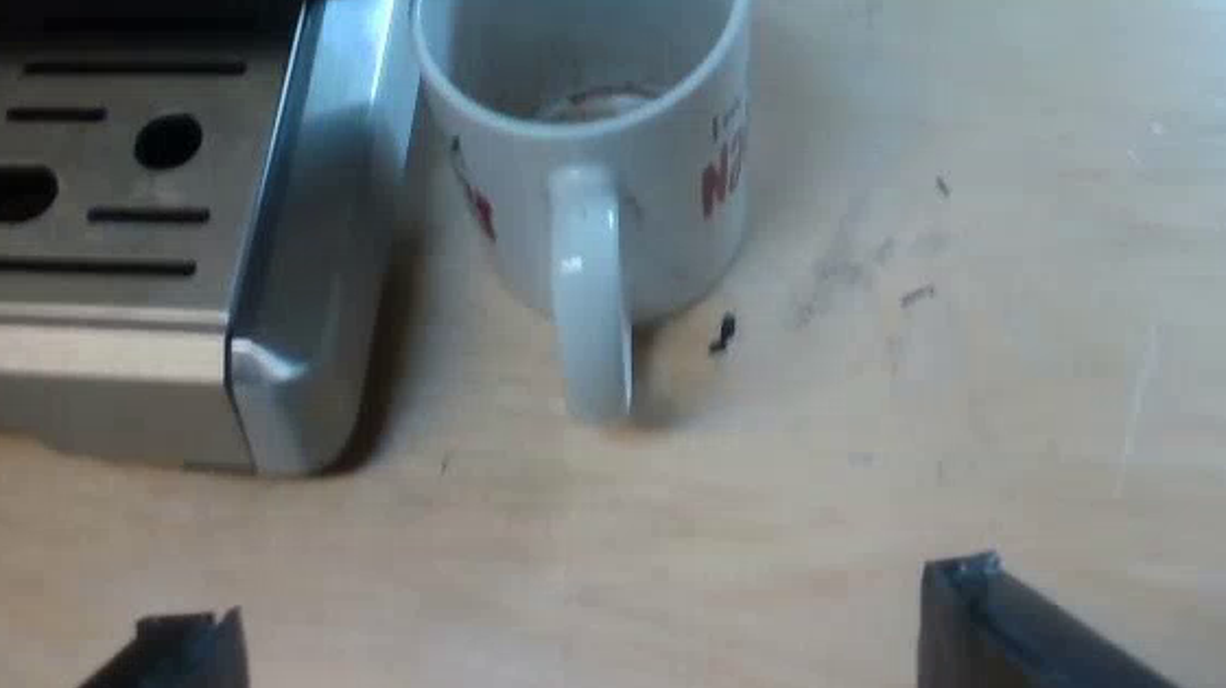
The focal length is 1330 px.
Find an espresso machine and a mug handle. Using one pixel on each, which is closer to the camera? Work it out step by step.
Espresso machine: pixel (127, 66), depth ~ 38.0 cm
Mug handle: pixel (588, 282), depth ~ 30.8 cm
Compare the depths: 30.8 < 38.0
Closer: mug handle
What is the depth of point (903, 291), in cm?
38.4
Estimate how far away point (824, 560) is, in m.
0.35
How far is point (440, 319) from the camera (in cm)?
39.8
